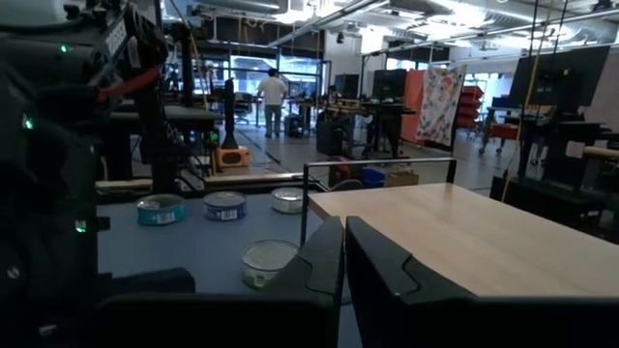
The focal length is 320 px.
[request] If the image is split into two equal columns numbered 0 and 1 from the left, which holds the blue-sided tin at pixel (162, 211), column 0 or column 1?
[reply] Column 0
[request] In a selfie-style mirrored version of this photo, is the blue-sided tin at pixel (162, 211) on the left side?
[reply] No
